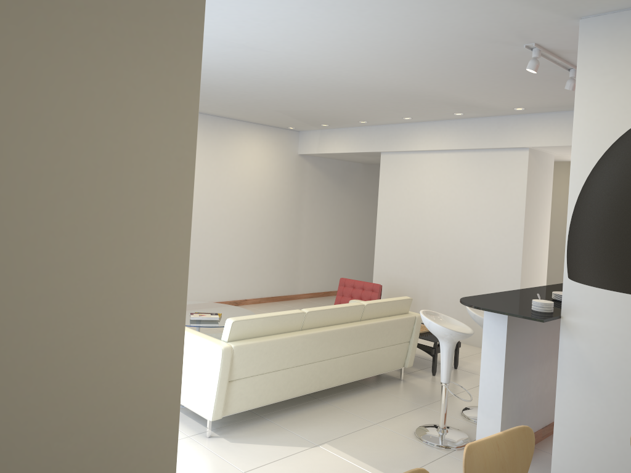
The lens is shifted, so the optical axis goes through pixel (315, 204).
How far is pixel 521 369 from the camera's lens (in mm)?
4231

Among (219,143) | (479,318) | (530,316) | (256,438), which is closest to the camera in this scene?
(530,316)

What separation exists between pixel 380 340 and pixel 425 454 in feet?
4.61

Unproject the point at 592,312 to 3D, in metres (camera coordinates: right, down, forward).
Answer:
(1.77, 0.69, 3.48)

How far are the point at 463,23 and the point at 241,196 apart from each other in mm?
6119

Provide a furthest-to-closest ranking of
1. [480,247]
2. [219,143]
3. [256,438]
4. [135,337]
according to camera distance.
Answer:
1. [219,143]
2. [480,247]
3. [256,438]
4. [135,337]

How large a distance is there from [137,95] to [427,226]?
6794 millimetres

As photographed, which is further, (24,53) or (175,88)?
(175,88)

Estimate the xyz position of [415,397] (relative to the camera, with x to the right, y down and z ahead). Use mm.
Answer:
(990, 1911, 5391)

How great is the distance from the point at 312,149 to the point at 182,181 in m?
8.04

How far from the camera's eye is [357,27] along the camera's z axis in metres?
4.10

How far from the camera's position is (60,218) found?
68.6 inches

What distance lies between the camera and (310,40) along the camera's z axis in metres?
4.50

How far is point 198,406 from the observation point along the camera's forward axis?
4.26 meters

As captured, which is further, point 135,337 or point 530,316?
point 530,316

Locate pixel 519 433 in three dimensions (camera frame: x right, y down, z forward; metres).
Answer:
(0.93, 1.04, 2.47)

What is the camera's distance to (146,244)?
195cm

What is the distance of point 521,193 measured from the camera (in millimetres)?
7223

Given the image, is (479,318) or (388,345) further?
(388,345)

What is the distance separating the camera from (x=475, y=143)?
764 cm

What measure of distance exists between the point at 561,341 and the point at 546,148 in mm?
4089

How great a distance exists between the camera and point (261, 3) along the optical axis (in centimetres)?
373

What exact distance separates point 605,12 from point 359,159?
7110 mm
